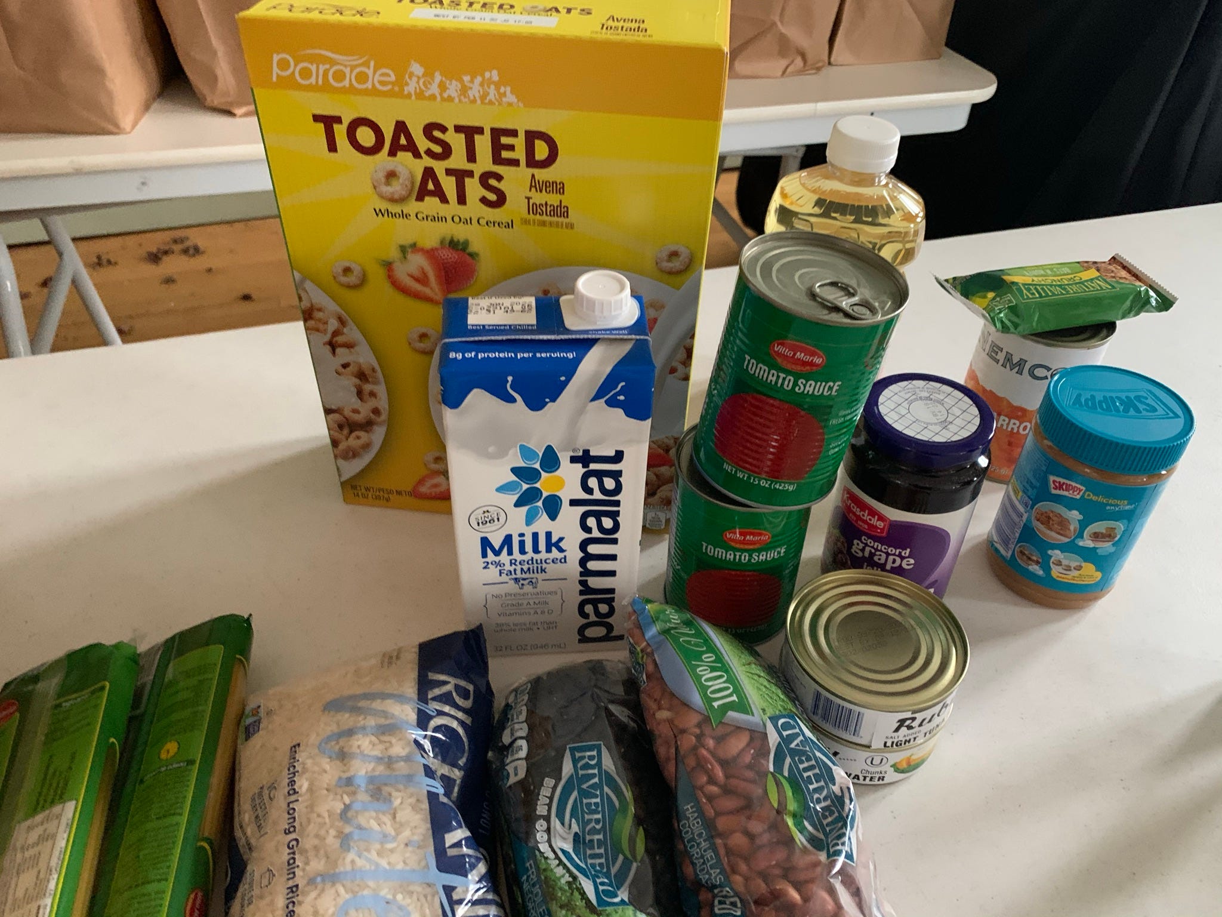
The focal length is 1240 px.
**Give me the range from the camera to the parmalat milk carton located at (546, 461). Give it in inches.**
Estimated at 23.4 in.

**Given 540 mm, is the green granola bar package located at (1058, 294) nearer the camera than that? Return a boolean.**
false

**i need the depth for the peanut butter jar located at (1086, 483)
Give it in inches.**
The peanut butter jar located at (1086, 483) sits about 24.9 in away.

